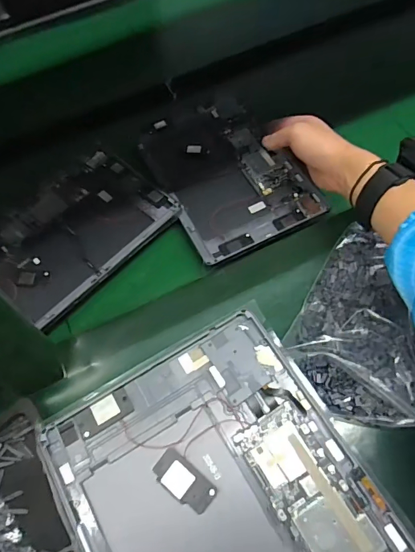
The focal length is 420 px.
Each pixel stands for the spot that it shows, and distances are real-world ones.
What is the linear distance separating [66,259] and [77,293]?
2.03 inches

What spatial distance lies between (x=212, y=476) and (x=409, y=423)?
0.688ft

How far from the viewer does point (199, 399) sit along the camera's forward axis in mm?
282

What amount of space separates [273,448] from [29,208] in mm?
417

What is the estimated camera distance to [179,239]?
501 millimetres

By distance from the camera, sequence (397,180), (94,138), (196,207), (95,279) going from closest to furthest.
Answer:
(397,180)
(95,279)
(196,207)
(94,138)

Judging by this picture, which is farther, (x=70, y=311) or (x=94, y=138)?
(x=94, y=138)

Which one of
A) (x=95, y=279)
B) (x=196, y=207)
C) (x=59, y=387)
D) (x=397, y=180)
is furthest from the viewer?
(x=196, y=207)

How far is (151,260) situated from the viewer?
1.607ft

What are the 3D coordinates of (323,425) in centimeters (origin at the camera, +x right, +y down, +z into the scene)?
(7.5, 9.7, 27.0)

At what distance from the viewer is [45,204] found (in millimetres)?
525

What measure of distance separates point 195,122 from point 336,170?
246 millimetres

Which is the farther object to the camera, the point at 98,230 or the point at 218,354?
the point at 98,230

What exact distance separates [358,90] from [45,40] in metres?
0.64

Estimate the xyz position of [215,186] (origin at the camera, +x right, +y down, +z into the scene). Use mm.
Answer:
(10, -114, 533)

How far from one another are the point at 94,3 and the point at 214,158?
1.831 feet

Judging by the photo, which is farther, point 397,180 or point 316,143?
point 316,143

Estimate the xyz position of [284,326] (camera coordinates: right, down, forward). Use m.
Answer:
(0.078, 0.052, 0.427)

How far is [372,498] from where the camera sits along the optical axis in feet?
0.82

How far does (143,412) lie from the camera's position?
0.920ft

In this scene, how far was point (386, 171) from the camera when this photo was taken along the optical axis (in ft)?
1.26

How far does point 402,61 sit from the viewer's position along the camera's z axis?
0.78 meters

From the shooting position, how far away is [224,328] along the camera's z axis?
0.977 ft
